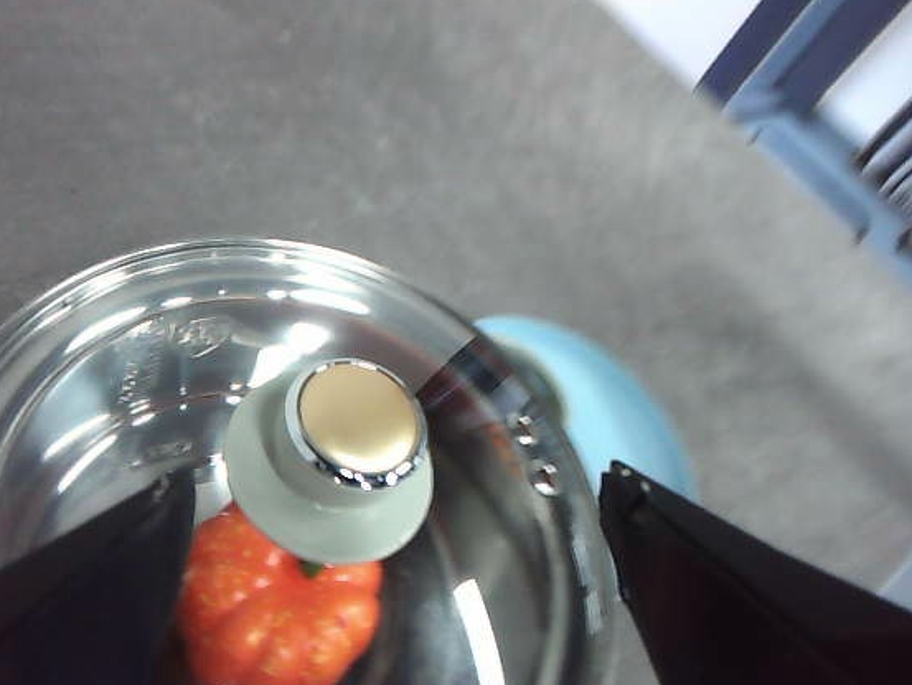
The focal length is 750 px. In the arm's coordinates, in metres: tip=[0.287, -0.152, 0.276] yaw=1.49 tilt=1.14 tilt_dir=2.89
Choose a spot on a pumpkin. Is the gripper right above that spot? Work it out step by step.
Pumpkin: pixel (264, 618)
Going straight down, the gripper lands: below the image
Gap right in the image ≈ 0.006 m
Gap up in the image ≈ 0.039 m
Image right, in the arm's axes = (cos(yaw), sin(yaw)) = (cos(1.49), sin(1.49)) = (0.081, 0.997)
Image up, in the arm's axes = (-sin(yaw), cos(yaw)) = (-0.997, 0.081)
Move = gap right * image right + gap up * image up = 0.006 * (0.081, 0.997) + 0.039 * (-0.997, 0.081) = (-0.038, 0.009) m
Goal = tip + move = (0.287, -0.152) + (-0.038, 0.009) = (0.249, -0.143) m
Distance to move = sqrt((-0.038)^2 + 0.009^2) = 0.039 m
Lined up (within 0.02 m)? 0.039 >= 0.02, so no
